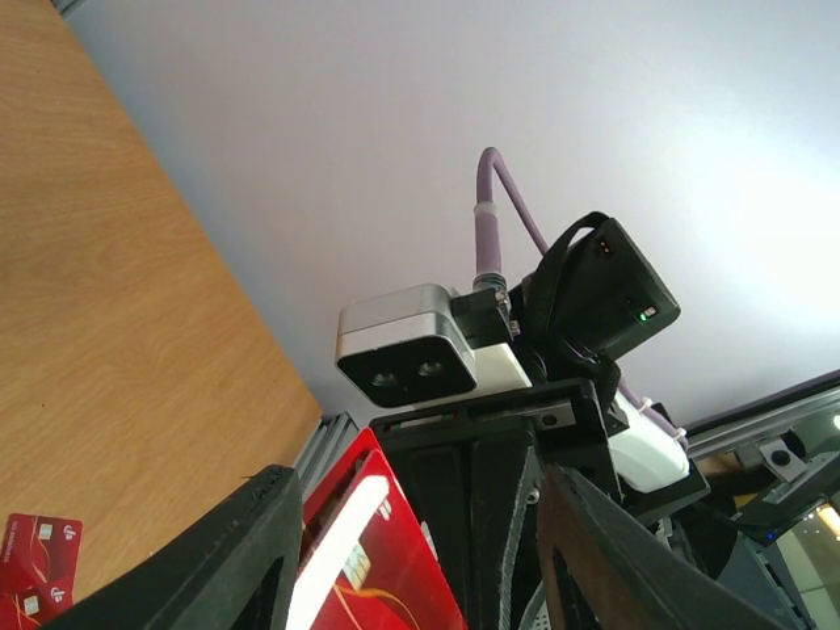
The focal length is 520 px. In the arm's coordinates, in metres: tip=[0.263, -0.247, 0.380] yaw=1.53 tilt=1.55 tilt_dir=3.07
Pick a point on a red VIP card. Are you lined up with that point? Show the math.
Red VIP card: at (40, 550)
Spot straight below the gripper: left of the image
Gap right in the image ≈ 0.066 m
Gap up in the image ≈ 0.175 m
Image right, in the arm's axes = (cos(yaw), sin(yaw)) = (cos(1.53), sin(1.53)) = (0.041, 0.999)
Image up, in the arm's axes = (-sin(yaw), cos(yaw)) = (-0.999, 0.041)
Move = gap right * image right + gap up * image up = 0.066 * (0.041, 0.999) + 0.175 * (-0.999, 0.041) = (-0.172, 0.073) m
New position = tip + move = (0.263, -0.247) + (-0.172, 0.073) = (0.091, -0.174) m
Distance to move = sqrt((-0.172)^2 + 0.073^2) = 0.187 m
Lined up (within 0.02 m)? 0.187 >= 0.02, so no
